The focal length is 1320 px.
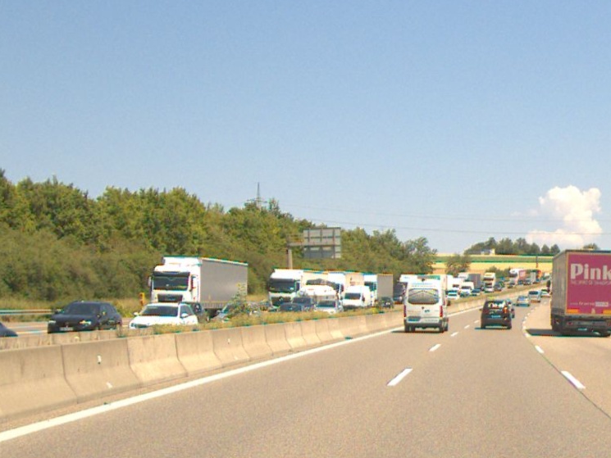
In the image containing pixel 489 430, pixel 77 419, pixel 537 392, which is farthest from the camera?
pixel 537 392

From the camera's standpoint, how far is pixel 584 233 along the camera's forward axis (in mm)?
60983

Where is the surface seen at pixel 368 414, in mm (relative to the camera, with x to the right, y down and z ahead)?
(846, 2389, 17787)

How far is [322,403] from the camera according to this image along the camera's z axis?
19400mm

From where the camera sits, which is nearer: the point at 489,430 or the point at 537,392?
the point at 489,430

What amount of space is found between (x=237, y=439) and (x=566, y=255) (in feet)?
157

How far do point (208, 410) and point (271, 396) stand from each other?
3.34 meters

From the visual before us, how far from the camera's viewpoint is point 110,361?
22.0 meters

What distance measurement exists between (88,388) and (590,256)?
44.0 metres

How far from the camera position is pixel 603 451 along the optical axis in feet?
44.2

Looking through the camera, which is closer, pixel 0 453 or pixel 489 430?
pixel 0 453

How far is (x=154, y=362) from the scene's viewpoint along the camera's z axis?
24.8m

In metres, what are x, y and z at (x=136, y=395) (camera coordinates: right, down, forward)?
(-2.62, 2.51, 21.27)

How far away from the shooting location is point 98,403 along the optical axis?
19.6m

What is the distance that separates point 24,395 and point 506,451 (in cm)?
693

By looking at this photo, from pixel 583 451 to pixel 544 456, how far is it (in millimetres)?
548

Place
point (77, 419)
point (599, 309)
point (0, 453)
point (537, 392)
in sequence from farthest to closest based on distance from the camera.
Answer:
point (599, 309) → point (537, 392) → point (77, 419) → point (0, 453)

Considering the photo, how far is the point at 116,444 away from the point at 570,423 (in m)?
5.86

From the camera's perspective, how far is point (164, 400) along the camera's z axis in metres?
20.3

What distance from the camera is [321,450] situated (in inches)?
534

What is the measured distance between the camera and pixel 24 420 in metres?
16.9

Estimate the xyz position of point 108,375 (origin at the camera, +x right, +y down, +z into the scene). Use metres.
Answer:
(-3.09, 2.23, 21.59)
